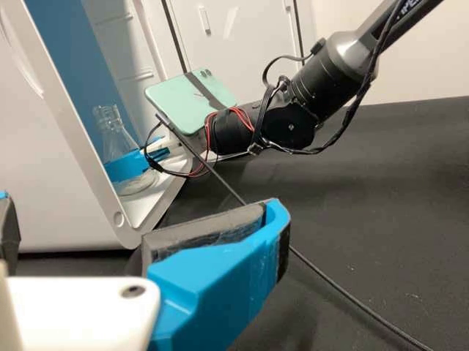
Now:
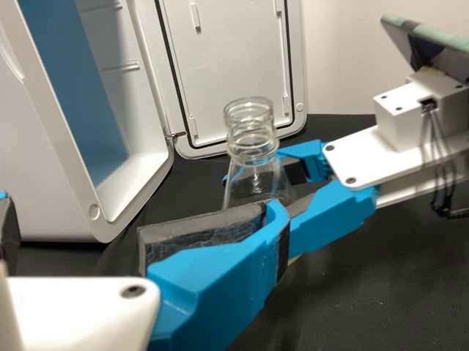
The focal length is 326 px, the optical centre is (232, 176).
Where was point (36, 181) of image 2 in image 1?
[61, 192]
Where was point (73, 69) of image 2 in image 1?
[90, 81]
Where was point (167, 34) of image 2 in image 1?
[178, 39]
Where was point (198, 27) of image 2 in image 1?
[208, 30]
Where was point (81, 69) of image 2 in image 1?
[98, 81]
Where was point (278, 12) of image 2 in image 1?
[287, 7]
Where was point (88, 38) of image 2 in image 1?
[102, 50]
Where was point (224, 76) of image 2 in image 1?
[237, 76]
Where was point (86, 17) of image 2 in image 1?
[99, 30]
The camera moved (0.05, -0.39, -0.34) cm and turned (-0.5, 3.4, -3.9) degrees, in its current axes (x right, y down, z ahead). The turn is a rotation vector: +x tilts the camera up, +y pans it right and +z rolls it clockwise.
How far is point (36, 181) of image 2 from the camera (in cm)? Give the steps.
Match in image 1: (61, 192)
Lens distortion: small
Corrected for the turn = (61, 192) rotated by (0.5, -3.4, 3.9) degrees = (35, 177)
Shift in y = 177 − 181 = -4 px, too small to triangulate
Depth ≈ 36.9 cm
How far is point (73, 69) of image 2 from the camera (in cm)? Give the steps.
Match in image 1: (90, 81)
Lens distortion: small
Corrected for the turn = (90, 81) rotated by (0.5, -3.4, 3.9) degrees = (73, 65)
Shift in y = 65 − 69 = -4 px, too small to triangulate
Depth ≈ 49.4 cm
